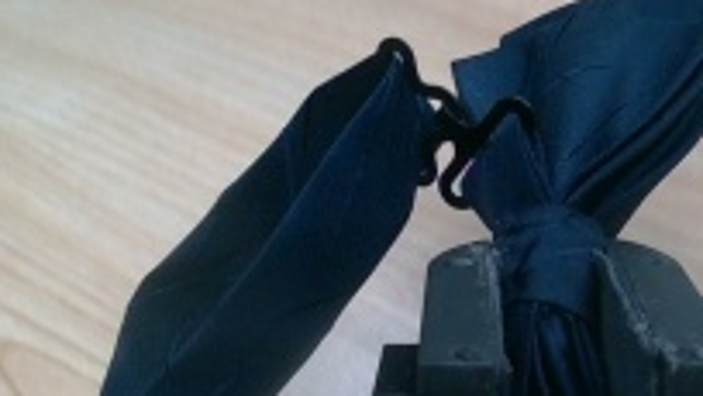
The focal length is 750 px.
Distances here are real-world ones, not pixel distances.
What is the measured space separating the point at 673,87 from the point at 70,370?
131mm

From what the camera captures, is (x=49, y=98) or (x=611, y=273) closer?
(x=611, y=273)

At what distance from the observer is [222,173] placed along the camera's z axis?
0.201 meters

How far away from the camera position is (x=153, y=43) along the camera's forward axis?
25.3 cm

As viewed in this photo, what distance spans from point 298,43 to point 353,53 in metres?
0.019

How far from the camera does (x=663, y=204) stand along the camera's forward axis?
163 millimetres

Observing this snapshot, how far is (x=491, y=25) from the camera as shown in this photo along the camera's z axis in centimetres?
22.7

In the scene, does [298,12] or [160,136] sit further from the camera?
[298,12]

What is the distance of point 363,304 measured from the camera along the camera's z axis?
161mm

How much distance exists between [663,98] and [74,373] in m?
0.129

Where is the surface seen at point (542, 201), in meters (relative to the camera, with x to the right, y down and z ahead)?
(0.030, 0.000, 0.113)

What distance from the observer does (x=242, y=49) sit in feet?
0.791

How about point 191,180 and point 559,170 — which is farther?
point 191,180

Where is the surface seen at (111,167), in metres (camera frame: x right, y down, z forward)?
(-0.061, -0.007, 0.211)

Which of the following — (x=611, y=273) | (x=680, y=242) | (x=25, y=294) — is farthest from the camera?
(x=25, y=294)

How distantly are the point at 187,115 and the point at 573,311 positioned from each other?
0.506 ft

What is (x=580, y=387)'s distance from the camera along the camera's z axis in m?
0.085

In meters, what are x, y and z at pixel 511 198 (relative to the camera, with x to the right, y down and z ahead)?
(0.026, 0.000, 0.118)

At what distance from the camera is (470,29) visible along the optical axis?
227 mm

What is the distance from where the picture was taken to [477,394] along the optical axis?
0.239ft

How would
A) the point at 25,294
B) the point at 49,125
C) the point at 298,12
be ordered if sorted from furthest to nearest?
the point at 298,12 > the point at 49,125 > the point at 25,294

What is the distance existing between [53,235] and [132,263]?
0.083 ft
